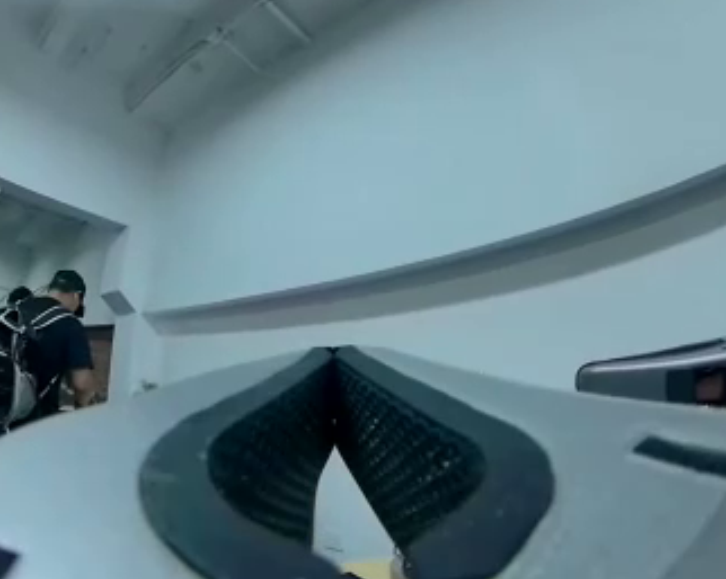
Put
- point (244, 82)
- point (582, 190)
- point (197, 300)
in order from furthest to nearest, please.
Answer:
1. point (244, 82)
2. point (197, 300)
3. point (582, 190)

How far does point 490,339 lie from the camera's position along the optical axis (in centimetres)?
127.5

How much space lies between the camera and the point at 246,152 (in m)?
1.92

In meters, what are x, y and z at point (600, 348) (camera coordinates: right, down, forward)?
(0.792, 0.236, 1.088)

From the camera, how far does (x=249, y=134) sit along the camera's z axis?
194.5cm

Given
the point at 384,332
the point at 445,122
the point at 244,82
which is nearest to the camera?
the point at 445,122

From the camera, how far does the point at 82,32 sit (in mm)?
1554

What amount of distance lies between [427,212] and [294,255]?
0.66 m

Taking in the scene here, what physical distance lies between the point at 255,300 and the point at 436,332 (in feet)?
3.12

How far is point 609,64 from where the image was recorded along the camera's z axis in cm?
94.1

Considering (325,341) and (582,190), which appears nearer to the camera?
(582,190)

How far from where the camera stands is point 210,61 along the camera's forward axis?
1912 mm

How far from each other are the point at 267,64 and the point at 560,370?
8.049ft

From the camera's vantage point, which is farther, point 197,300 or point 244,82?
point 244,82

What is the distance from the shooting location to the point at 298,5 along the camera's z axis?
1553 mm

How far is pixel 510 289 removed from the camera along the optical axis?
125.6 cm

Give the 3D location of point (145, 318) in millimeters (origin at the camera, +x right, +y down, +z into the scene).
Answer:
(-1579, 297, 2302)

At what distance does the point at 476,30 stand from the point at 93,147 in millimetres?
2807

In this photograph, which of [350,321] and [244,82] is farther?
[244,82]

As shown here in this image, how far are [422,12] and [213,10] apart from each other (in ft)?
4.81

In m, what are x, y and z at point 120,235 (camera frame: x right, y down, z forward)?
(-1.943, -0.330, 2.351)

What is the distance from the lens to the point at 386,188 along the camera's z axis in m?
1.38

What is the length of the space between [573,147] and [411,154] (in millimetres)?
627
